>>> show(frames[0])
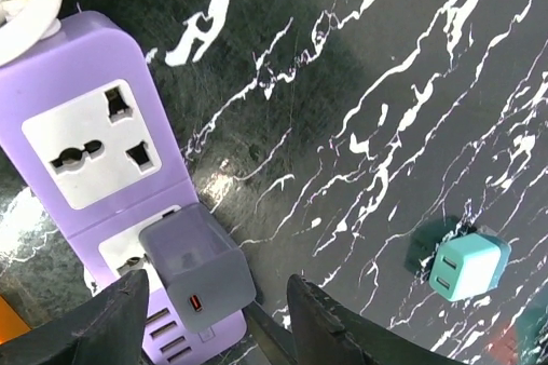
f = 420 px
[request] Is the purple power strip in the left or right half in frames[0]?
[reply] Left
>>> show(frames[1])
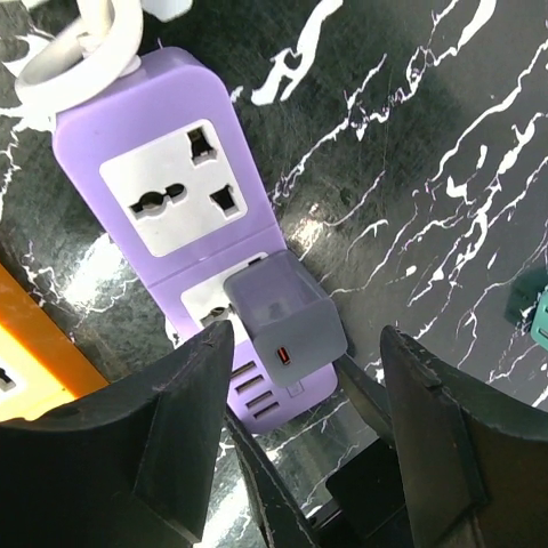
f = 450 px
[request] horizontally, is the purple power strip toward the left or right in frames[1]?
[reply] Left
